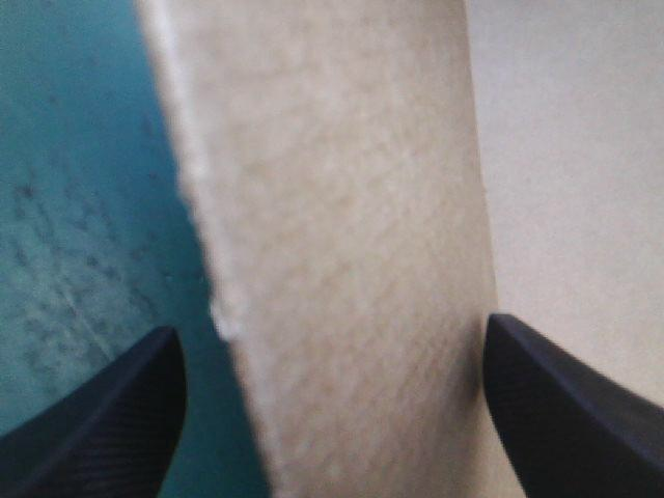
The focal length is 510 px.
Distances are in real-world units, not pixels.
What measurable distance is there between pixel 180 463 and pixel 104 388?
0.103 m

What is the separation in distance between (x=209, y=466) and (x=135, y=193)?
9.7 cm

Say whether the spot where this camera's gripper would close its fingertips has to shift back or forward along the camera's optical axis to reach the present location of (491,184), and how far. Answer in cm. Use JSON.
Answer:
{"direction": "forward", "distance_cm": 4.1}

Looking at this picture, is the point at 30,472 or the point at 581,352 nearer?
the point at 30,472

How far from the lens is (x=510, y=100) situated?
155mm

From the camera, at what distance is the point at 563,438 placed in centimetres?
8.4

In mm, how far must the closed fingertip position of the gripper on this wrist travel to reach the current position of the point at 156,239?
70

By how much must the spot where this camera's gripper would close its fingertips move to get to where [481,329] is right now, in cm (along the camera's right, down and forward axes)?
(4.1, -0.2, 2.3)

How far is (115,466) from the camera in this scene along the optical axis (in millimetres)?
85

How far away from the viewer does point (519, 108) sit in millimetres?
156

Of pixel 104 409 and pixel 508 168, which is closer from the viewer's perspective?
pixel 104 409

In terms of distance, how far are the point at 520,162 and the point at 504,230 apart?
2.2 centimetres

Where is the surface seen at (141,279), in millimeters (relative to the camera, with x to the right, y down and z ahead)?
(-58, 17, 160)

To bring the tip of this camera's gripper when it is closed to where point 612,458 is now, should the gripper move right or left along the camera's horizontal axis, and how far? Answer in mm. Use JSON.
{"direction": "right", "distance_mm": 37}

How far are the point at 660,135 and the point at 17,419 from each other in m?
0.222

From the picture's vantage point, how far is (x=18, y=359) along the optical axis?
0.163m

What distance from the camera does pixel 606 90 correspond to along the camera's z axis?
6.15 inches

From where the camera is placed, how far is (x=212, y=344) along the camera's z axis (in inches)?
6.61

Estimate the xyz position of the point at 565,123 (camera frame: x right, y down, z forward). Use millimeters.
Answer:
(73, -31, 158)

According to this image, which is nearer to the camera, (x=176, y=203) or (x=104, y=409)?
(x=104, y=409)

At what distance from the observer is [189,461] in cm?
17.6

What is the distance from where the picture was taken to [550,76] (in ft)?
0.506

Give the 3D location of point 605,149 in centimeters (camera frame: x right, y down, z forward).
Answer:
(8.6, -2.3, 16.1)

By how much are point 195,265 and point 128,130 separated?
45 mm

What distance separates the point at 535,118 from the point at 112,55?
0.124m
